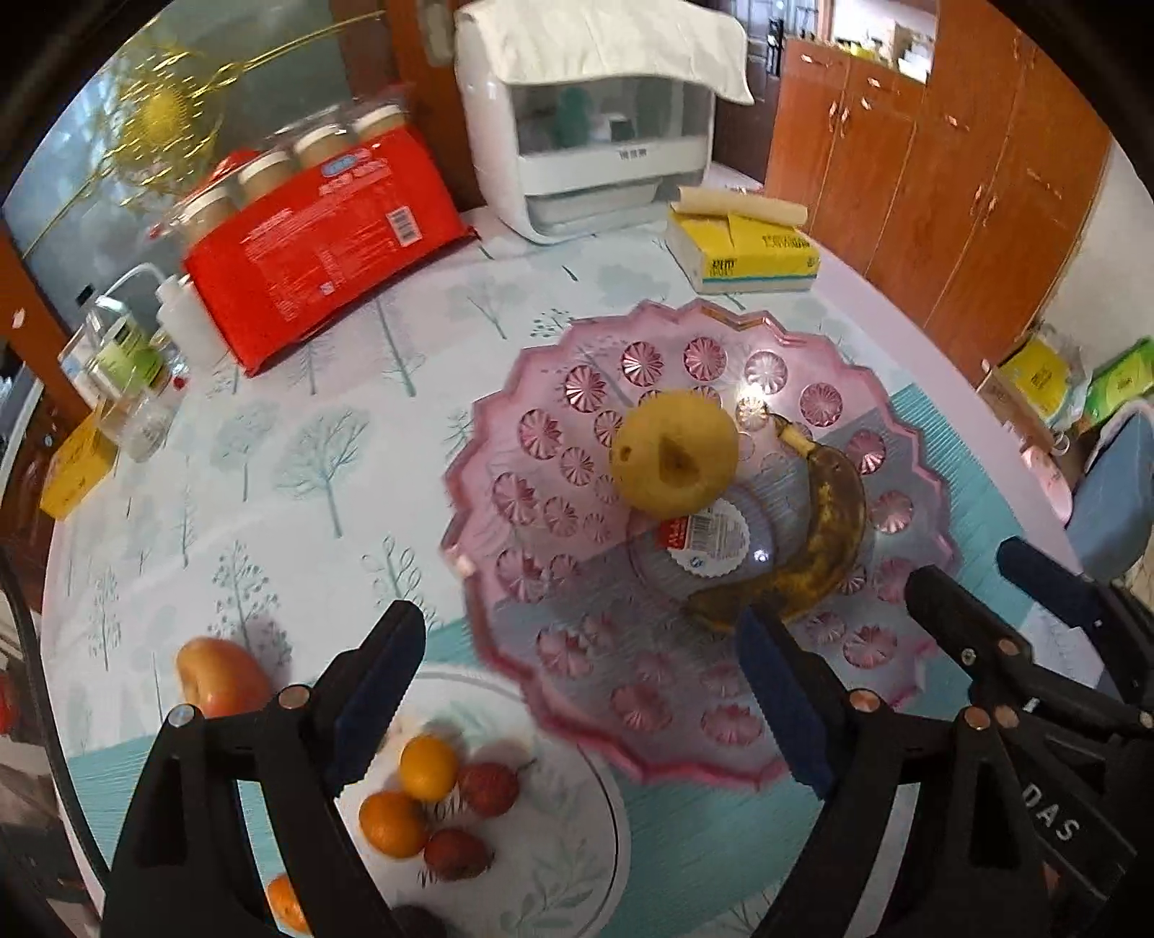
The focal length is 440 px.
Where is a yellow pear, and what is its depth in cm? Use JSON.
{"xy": [675, 447], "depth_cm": 22.8}
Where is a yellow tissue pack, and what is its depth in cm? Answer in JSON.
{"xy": [730, 252], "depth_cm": 33.9}
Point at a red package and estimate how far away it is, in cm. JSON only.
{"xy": [354, 219], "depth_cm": 33.6}
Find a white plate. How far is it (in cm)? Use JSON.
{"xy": [575, 864], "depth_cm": 17.1}
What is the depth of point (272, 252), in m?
0.300
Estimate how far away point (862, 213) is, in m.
1.258
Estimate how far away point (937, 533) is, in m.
0.182
